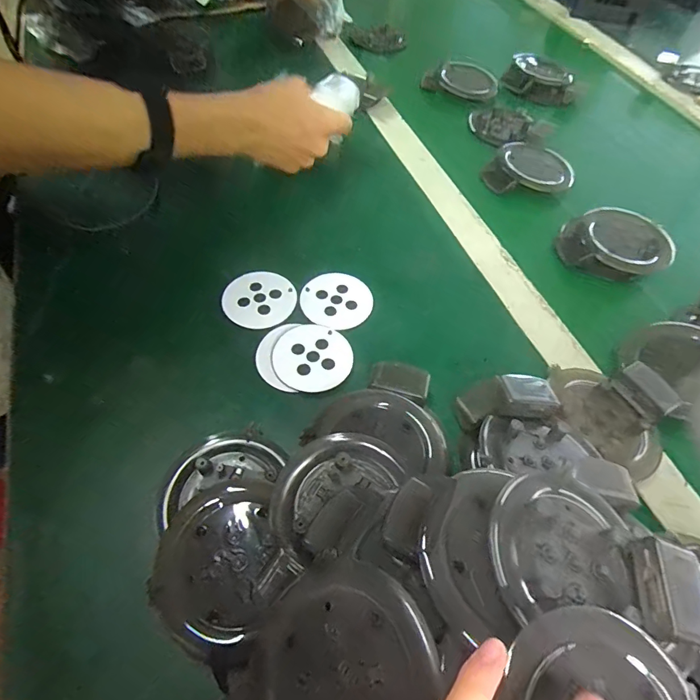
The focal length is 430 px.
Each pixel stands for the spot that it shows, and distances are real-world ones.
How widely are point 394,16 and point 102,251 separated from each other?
129.6 centimetres

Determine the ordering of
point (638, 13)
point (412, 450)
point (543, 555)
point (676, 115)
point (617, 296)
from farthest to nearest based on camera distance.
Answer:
point (638, 13) → point (676, 115) → point (617, 296) → point (412, 450) → point (543, 555)

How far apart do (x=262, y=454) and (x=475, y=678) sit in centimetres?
18.8

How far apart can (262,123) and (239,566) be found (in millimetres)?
358

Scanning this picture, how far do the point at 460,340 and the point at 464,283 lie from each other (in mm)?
61

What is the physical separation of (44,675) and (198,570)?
8.9 cm

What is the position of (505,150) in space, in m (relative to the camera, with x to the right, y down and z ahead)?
(0.182, -0.233, 0.501)

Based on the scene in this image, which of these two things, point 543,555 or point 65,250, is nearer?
point 543,555

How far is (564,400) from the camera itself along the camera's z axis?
0.32 meters

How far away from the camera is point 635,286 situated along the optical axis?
41.9 centimetres

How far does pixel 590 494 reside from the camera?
236mm

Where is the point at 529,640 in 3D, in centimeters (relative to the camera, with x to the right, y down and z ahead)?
(7.4, 12.0, 17.6)

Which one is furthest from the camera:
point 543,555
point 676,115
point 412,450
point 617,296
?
point 676,115

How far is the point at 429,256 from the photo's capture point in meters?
0.41

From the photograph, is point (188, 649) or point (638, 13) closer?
point (188, 649)

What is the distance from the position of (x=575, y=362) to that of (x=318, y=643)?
27.8 cm

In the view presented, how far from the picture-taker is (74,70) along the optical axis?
0.59 metres

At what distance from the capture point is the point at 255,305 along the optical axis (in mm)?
365

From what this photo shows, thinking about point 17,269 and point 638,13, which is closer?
point 17,269

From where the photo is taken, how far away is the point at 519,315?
37.4 centimetres

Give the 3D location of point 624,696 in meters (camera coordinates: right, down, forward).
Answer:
(0.111, 0.141, 0.174)

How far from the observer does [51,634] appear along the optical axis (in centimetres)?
22.8

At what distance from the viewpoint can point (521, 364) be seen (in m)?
0.35
